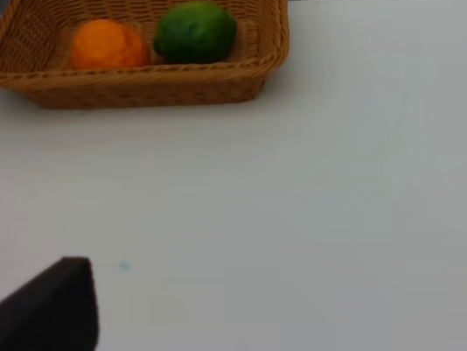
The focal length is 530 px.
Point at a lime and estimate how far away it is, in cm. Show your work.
Location: (197, 31)
Endpoints: (156, 31), (235, 31)
Size in the image = 235 - 156 = 79 px
Actual size ≈ 8.2 cm
Depth = focal length * actual size / size in the image = 530 * 8.2 / 79 = 55.0 cm
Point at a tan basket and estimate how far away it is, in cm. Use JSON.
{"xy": [53, 3], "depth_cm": 62.9}
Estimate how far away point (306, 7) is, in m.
0.672
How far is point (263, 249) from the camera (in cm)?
43.5
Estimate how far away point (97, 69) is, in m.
0.496
